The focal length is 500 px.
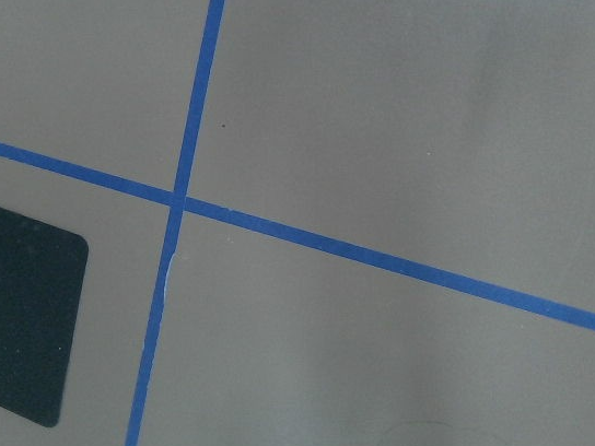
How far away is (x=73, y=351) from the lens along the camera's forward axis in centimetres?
38.3

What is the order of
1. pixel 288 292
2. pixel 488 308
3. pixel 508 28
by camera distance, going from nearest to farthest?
pixel 508 28 → pixel 488 308 → pixel 288 292

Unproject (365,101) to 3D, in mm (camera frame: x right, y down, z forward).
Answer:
(41, -74, 304)

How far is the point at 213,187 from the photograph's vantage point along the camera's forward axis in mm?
335

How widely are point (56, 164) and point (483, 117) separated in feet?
0.95

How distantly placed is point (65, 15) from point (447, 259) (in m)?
0.30

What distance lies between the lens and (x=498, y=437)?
0.33m

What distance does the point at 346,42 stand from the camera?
0.30 meters

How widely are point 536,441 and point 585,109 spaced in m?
0.20

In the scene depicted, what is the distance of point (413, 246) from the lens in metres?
0.31

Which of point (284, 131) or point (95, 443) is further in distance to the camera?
point (95, 443)

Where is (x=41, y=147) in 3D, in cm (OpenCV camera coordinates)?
(-18.5, -5.5, 35.9)

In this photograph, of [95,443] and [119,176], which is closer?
[119,176]

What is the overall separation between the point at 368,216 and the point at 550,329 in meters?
0.13

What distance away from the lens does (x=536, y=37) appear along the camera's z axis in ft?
0.92

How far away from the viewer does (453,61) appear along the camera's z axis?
0.29 metres

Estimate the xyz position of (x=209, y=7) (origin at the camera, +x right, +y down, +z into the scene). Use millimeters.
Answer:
(-56, -136, 315)

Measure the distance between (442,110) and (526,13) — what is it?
0.07 metres

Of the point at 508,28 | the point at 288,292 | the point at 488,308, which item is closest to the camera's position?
the point at 508,28

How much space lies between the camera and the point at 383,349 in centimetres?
33.0

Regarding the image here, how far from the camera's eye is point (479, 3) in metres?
0.28

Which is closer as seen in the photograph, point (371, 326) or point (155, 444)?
point (371, 326)
